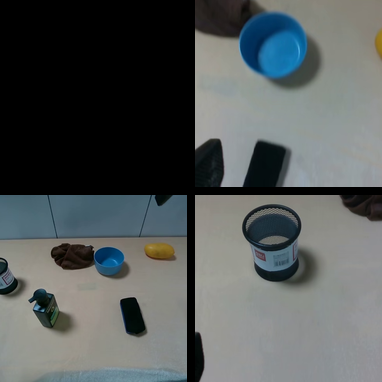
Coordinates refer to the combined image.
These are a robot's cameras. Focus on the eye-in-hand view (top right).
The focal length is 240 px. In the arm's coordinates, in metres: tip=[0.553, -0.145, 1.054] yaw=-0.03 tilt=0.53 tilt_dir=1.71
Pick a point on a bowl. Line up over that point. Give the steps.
Bowl: pixel (273, 44)
Spot straight below the gripper: (310, 132)
Offset right in the image ≈ -0.068 m
Offset up in the image ≈ 0.163 m
Image right, in the arm's axes = (cos(yaw), sin(yaw)) = (cos(-0.03), sin(-0.03)) = (1.000, -0.030)
Image up, in the arm's axes = (-sin(yaw), cos(yaw)) = (0.030, 1.000)
Move = offset right · image right + offset up · image up = -0.068 · (1.000, -0.030) + 0.163 · (0.030, 1.000) = (-0.063, 0.165) m
Goal = tip + move = (0.553, -0.145) + (-0.063, 0.165) = (0.490, 0.020) m
Length of the move = √((-0.063)² + 0.165²) = 0.177 m
Lined up before moving (within 0.02 m)? 0.177 ≥ 0.02, so no
